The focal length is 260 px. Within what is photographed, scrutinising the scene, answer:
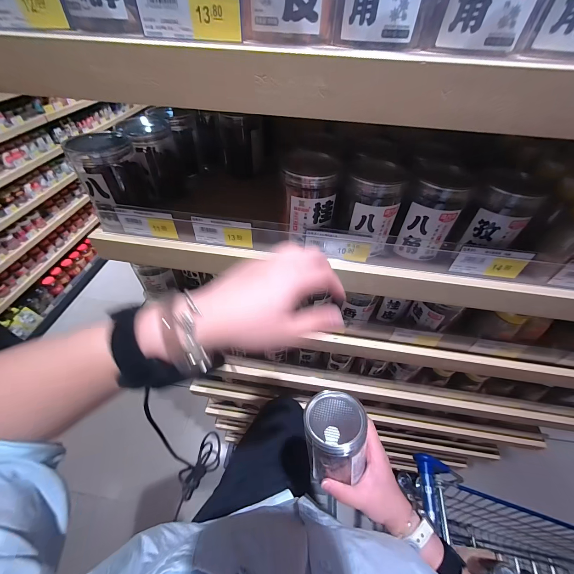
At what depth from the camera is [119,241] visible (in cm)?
33.9

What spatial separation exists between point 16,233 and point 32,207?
0.651ft

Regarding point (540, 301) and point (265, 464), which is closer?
point (540, 301)

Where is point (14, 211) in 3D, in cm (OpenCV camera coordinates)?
(-174.6, -48.1, 166.0)

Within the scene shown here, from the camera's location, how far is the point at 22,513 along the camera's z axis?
16.2 centimetres

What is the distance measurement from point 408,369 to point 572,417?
1.256 ft

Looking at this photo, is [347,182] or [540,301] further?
[540,301]

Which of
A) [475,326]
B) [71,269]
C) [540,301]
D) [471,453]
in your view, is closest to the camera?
[540,301]

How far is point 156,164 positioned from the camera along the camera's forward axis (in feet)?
1.28

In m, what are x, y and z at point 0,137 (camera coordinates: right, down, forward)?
(-1.688, -0.879, 1.528)

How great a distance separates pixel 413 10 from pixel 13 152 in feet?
7.78

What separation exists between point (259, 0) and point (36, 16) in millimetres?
179

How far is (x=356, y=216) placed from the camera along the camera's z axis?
0.30m

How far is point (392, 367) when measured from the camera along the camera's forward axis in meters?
0.57

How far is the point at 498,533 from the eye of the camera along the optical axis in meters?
0.91

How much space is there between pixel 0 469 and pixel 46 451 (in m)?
0.03

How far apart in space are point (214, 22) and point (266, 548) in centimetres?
41.5

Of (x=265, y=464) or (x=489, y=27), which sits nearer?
(x=489, y=27)

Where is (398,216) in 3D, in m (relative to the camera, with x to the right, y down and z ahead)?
(0.132, -0.083, 0.306)

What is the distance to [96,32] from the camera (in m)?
0.22

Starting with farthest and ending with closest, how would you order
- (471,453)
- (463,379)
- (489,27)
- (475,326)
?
(471,453) > (463,379) > (475,326) > (489,27)

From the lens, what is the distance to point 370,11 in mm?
182

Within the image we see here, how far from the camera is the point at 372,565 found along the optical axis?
0.724ft
